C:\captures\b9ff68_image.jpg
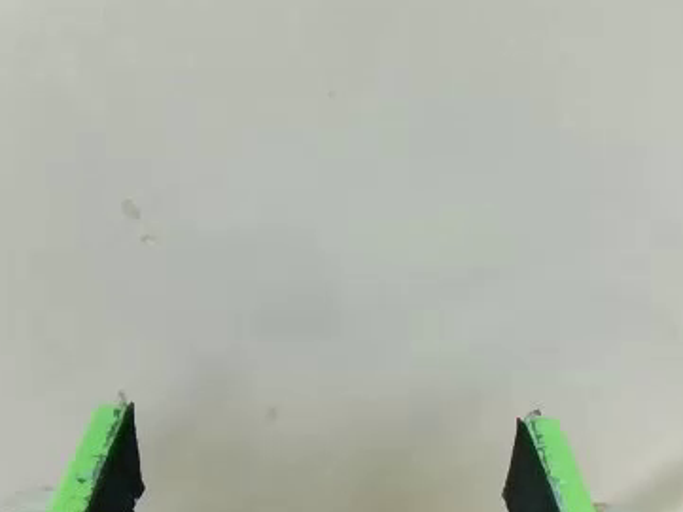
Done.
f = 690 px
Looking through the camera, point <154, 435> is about 239 millimeters away.
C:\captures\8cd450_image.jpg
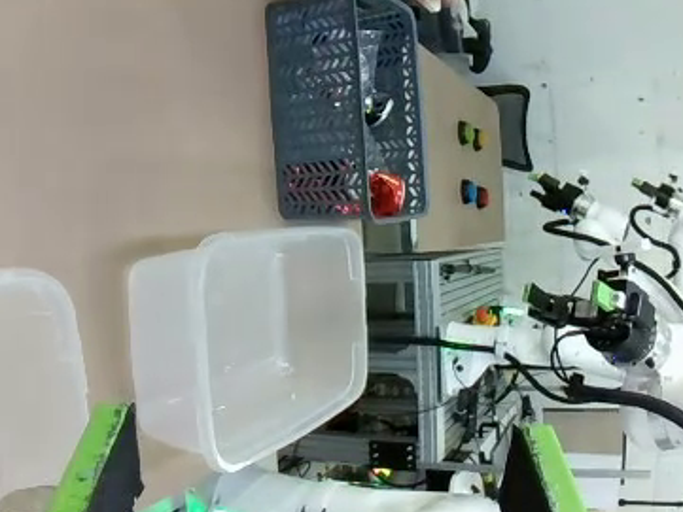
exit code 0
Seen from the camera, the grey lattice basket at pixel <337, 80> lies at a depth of 776 millimeters.
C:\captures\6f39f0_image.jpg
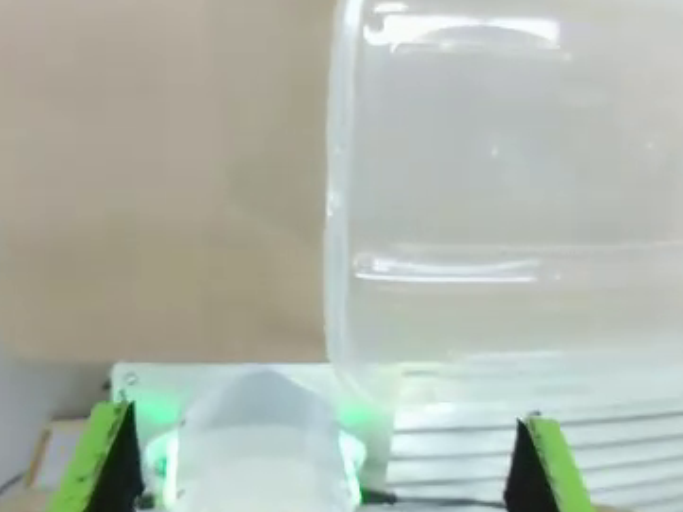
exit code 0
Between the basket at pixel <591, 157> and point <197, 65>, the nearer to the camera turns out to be point <197, 65>.
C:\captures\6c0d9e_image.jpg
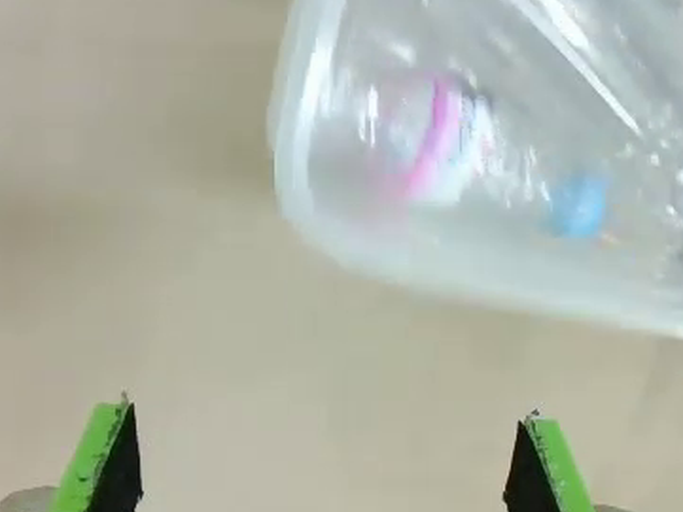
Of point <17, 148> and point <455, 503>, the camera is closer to point <17, 148>.
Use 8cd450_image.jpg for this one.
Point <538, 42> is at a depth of 3109 millimeters.
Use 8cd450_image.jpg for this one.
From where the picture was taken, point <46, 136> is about 518 millimeters away.
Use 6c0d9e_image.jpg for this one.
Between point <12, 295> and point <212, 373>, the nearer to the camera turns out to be point <12, 295>.
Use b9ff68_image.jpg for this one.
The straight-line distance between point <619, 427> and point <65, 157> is 232 millimeters.
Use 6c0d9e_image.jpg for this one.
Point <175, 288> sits 408 millimeters from the camera.
